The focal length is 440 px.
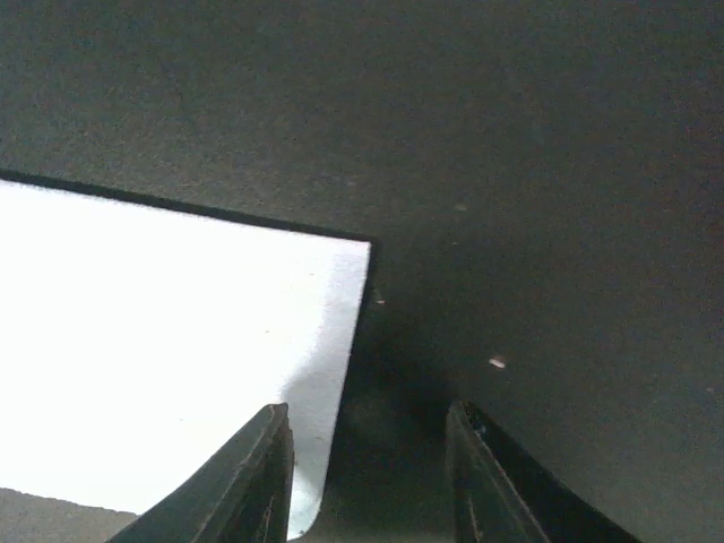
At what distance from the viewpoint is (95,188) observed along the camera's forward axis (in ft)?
0.317

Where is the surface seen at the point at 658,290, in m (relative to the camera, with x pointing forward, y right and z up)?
(0.094, 0.065, -0.004)

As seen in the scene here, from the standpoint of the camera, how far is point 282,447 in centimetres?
8.3

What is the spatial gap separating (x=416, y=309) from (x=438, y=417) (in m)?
0.025

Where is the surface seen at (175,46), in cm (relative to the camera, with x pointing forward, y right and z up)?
(9.3, -3.8, 4.8)

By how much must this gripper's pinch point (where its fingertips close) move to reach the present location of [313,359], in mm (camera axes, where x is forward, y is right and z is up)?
(2, -12, 14)

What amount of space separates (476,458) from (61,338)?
0.301 feet

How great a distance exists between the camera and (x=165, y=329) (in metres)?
0.098

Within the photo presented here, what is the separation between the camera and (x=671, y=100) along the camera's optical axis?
0.090 m

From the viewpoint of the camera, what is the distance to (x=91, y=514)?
0.342 ft

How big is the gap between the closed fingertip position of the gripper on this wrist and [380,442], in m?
0.007

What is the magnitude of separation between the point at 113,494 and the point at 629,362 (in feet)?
0.398

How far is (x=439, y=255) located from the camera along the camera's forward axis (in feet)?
0.312

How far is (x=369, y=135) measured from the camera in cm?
9.3

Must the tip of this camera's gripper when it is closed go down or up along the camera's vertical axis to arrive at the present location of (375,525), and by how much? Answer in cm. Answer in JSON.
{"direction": "down", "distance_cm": 2.5}

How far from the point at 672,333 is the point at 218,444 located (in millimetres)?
103

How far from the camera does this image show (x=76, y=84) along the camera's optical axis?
9.4 centimetres

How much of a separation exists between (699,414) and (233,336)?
0.104m

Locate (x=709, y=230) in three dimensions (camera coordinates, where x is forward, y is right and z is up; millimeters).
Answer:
(92, 74, 9)

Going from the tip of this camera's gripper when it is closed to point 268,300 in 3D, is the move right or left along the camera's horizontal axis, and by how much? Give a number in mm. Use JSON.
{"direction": "left", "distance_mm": 22}

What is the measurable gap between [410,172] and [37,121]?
8.2 centimetres

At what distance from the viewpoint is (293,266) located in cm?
9.6
